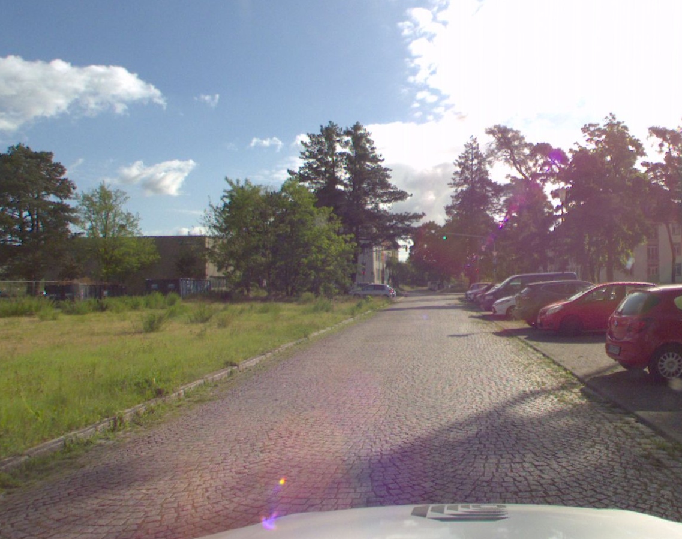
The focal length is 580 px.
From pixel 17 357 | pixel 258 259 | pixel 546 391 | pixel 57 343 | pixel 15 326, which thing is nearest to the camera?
pixel 546 391

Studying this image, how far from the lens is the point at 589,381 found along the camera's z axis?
8.33 metres

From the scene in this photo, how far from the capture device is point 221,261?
4936cm

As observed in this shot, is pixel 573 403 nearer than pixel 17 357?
Yes

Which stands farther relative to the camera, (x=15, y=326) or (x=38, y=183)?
(x=38, y=183)

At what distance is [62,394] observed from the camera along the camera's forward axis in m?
8.27

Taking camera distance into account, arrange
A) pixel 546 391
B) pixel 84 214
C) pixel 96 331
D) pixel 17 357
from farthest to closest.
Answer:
pixel 84 214 → pixel 96 331 → pixel 17 357 → pixel 546 391

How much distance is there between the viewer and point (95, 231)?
3170 inches

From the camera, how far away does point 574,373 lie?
9177 mm

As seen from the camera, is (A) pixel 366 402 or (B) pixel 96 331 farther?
(B) pixel 96 331

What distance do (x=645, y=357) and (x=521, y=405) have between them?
2.67 meters

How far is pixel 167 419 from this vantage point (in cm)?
765

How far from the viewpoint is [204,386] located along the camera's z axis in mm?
9813

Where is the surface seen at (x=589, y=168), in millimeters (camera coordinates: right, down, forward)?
(21474, -8566, 46772)

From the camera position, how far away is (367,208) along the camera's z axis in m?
74.9

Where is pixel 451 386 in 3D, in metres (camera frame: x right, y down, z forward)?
(1.62, 1.62, 7.98)

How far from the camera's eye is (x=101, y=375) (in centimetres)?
1014

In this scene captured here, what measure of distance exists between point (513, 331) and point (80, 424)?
1313cm

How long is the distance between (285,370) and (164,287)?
35.7 meters

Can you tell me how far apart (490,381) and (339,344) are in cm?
684

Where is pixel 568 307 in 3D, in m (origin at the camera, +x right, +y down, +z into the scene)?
(6.45, 1.05, 15.38)

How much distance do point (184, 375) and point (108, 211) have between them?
73302 millimetres

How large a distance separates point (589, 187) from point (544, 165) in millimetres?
4552
